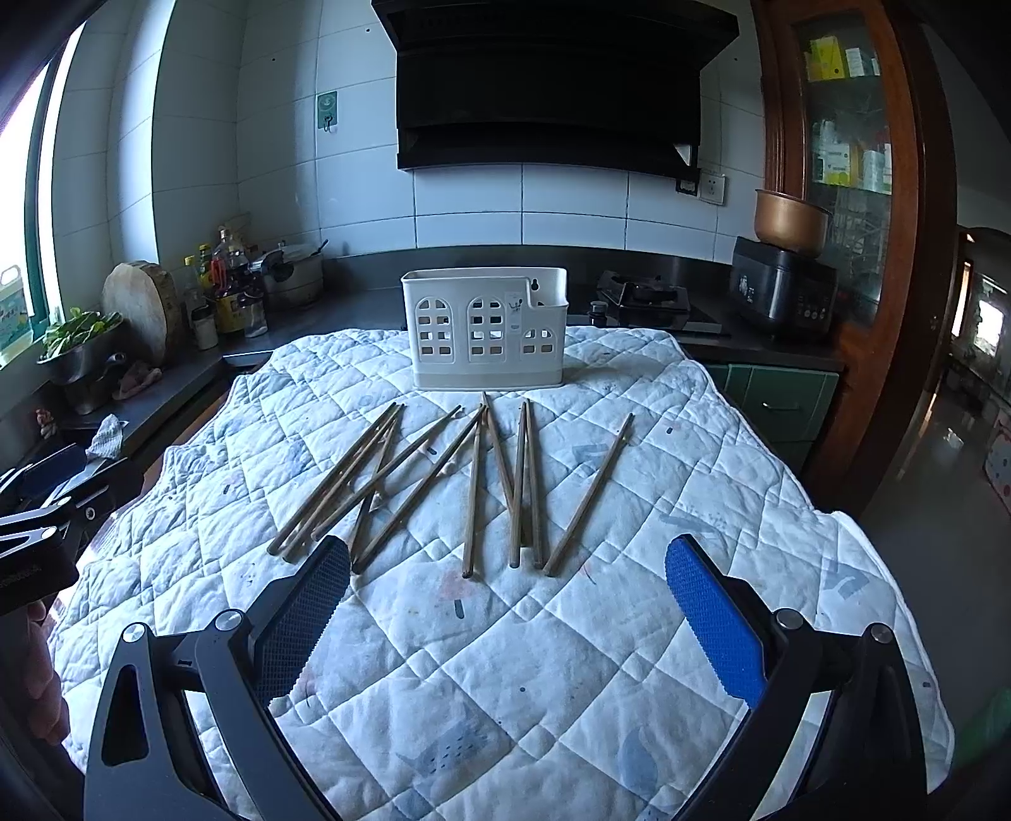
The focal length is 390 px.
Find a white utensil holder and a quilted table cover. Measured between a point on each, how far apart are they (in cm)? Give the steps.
White utensil holder: at (482, 329), depth ≈ 44.3 cm
Quilted table cover: at (507, 694), depth ≈ 18.1 cm
Gap across the image ≈ 26.6 cm
Depth gap = 44.3 − 18.1 = 26.2 cm
Straight-line distance = √(gap across the image² + depth gap²) = √(26.6² + 26.2²) = 37.3 cm
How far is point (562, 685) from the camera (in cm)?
18.5
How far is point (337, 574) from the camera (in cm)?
10.2
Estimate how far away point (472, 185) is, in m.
1.00
